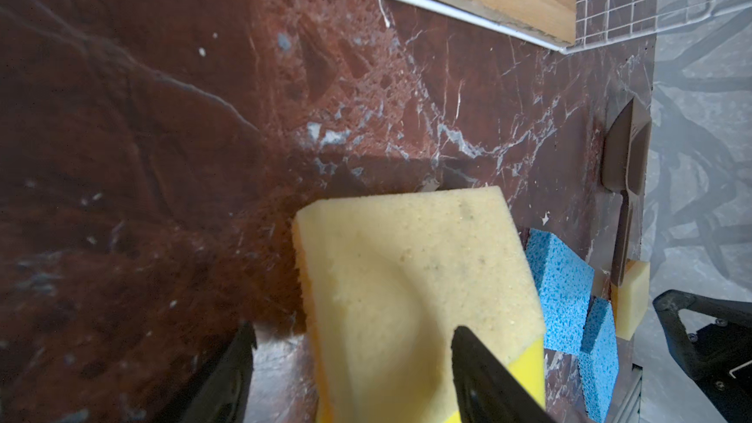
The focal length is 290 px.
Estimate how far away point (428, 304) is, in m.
0.103
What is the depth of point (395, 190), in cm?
13.8
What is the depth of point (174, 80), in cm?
8.3
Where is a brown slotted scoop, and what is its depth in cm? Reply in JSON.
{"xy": [622, 166], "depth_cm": 31.6}
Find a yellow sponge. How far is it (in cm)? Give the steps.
Pixel: (631, 296)
Endpoints: (628, 339), (631, 260)
Size in pixels = √((631 − 628)² + (339 − 260)²) = 79 px
Physical size ≈ 10.8 cm
Distance from the camera = focal length × physical size / size in pixels = 290 × 10.8 / 79 = 39.6 cm
